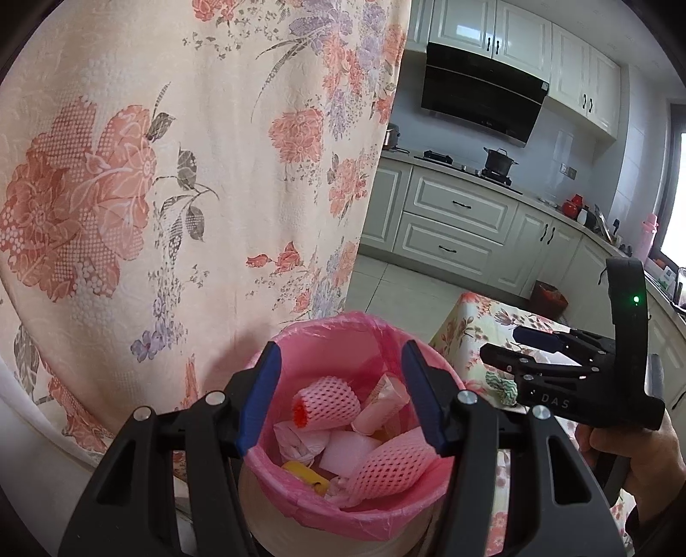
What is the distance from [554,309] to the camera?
4.371 ft

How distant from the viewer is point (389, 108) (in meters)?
0.496

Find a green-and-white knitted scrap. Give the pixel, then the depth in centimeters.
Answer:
(506, 387), 30.7 centimeters

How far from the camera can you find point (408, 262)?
185.1 cm

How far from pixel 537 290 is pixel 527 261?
8.38 inches

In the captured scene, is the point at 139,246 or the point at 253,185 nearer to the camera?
the point at 139,246

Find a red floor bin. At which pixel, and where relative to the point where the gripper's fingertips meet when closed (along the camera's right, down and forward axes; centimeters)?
[552,295], offset (139.9, 5.2, 121.5)

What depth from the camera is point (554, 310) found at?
4.391 feet

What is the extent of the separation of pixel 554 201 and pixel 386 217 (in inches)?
59.67

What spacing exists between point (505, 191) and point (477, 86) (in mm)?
819

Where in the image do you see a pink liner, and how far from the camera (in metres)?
(335, 326), 0.319 metres

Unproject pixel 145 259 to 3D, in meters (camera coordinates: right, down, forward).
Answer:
(-0.107, -0.012, 0.115)

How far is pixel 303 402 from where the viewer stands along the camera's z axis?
298 mm

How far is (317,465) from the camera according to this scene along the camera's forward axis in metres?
0.317

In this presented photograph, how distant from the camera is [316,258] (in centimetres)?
42.9

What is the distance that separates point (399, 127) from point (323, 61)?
1997 millimetres

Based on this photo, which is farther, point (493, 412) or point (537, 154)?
point (537, 154)

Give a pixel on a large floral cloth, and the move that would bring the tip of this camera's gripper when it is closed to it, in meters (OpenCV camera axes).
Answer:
(172,171), offset (-0.112, -0.109, 0.008)

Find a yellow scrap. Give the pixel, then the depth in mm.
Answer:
[307,474], 272 mm

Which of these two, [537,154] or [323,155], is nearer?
[323,155]

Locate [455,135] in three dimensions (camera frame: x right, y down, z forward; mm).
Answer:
(907, -1161, 1719)

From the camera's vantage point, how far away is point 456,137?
1724 millimetres
